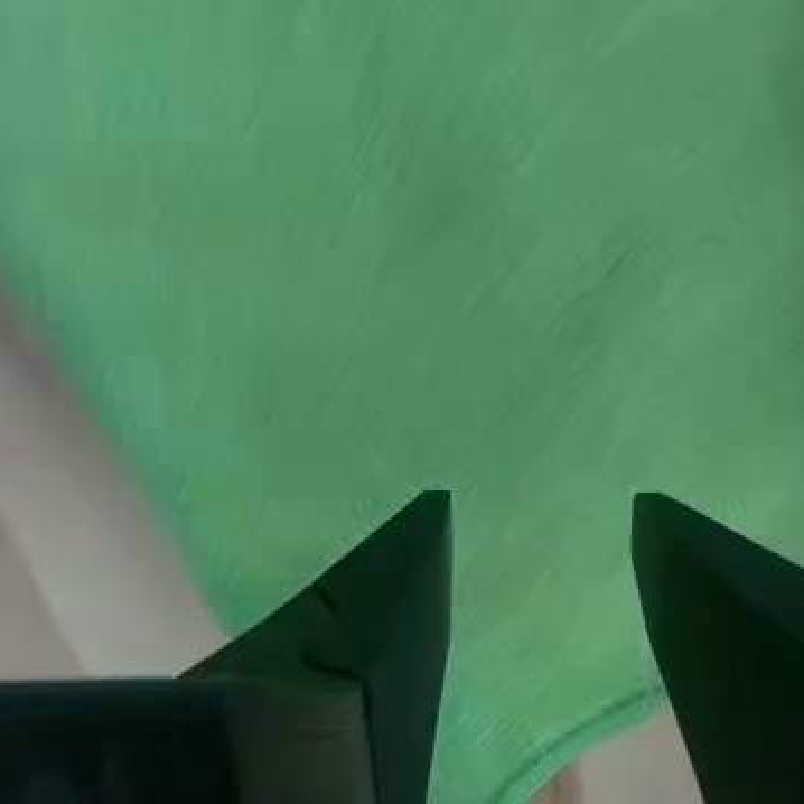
Q1. Could you tell me the side and height adjustment to line the gripper up with the green towel at (x=543, y=254)?
A: 3 millimetres to the left, 38 millimetres down B: 3 millimetres to the left, 38 millimetres up
A1. B: 3 millimetres to the left, 38 millimetres up

Q2. By how much should the gripper move forward to bring its tips level with the green towel at (x=543, y=254)?
A: 109 millimetres B: 28 millimetres C: 55 millimetres D: 14 millimetres
A2. D: 14 millimetres

